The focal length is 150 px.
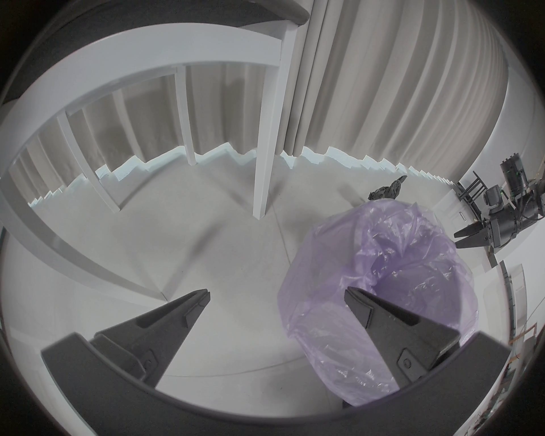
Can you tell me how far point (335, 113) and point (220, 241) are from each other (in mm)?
668

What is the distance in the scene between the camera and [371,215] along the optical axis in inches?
6.11

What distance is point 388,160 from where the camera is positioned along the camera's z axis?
808 mm

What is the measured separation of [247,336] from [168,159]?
28.30 inches

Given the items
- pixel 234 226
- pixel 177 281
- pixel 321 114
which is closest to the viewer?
pixel 177 281

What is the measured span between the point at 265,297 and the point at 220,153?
606 millimetres

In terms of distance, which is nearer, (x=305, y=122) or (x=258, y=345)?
(x=258, y=345)

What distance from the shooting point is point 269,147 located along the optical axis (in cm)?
25.2

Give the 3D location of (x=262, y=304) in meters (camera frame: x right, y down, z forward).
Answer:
(-0.021, 0.188, 0.295)

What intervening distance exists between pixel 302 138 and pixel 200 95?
42.5cm

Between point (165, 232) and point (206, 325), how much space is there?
267 millimetres

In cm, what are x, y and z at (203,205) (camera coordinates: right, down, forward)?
(-21.2, -4.1, 42.8)

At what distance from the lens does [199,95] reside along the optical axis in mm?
373

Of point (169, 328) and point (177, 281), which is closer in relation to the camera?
point (169, 328)

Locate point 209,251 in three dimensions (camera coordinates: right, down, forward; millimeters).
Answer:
(-157, 84, 347)

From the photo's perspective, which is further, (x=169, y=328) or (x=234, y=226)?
(x=234, y=226)

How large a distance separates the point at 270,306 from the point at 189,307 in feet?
0.883

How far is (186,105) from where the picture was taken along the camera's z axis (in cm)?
35.3

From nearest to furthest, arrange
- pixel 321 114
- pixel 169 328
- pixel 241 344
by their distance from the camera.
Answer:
pixel 169 328
pixel 241 344
pixel 321 114

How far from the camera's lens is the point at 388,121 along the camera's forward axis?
56.7 cm

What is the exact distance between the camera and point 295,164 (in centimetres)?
63.4

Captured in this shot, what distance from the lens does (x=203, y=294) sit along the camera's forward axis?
8.6 cm

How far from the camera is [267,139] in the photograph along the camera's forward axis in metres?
0.239
